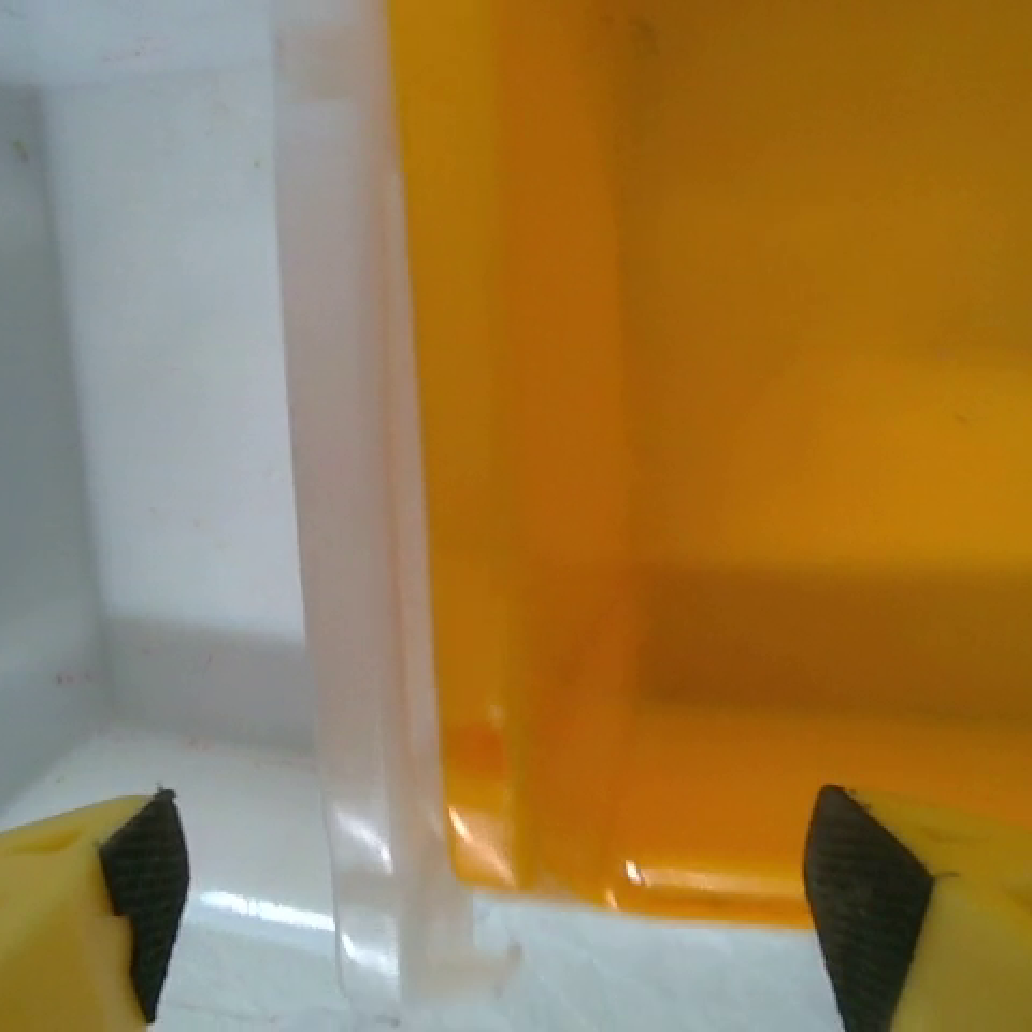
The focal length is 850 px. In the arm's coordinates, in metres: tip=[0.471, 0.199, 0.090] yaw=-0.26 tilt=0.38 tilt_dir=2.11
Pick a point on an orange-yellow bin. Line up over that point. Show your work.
Orange-yellow bin: at (835, 325)
Spot straight below the gripper: (508, 807)
Offset right in the image: about 0.039 m
Offset up in the image: about 0.056 m
Image right, in the arm's axes = (cos(yaw), sin(yaw)) = (cos(-0.26), sin(-0.26)) = (0.966, -0.257)
Image up, in the arm's axes = (-sin(yaw), cos(yaw)) = (0.257, 0.966)
Move = offset right * image right + offset up * image up = 0.039 * (0.966, -0.257) + 0.056 * (0.257, 0.966) = (0.052, 0.044) m
New position = tip + move = (0.471, 0.199) + (0.052, 0.044) = (0.523, 0.243) m
Distance to move = sqrt(0.052^2 + 0.044^2) = 0.068 m
Lined up before moving (within 0.02 m)? 0.068 >= 0.02, so no
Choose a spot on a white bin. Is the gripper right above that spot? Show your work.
White bin: at (166, 325)
Spot straight below the gripper: (508, 807)
Offset right in the image: about -0.092 m
Offset up in the image: about 0.059 m
Image right, in the arm's axes = (cos(yaw), sin(yaw)) = (cos(-0.26), sin(-0.26)) = (0.966, -0.257)
Image up, in the arm's axes = (-sin(yaw), cos(yaw)) = (0.257, 0.966)
Move = offset right * image right + offset up * image up = -0.092 * (0.966, -0.257) + 0.059 * (0.257, 0.966) = (-0.074, 0.081) m
New position = tip + move = (0.471, 0.199) + (-0.074, 0.081) = (0.397, 0.280) m
Distance to move = sqrt((-0.074)^2 + 0.081^2) = 0.110 m
Lined up (within 0.02 m)? 0.110 >= 0.02, so no
